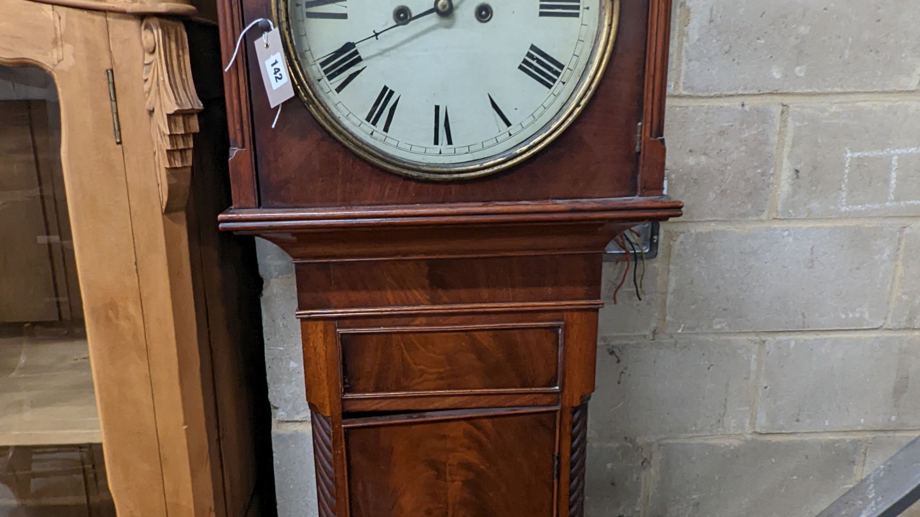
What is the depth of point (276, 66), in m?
0.750
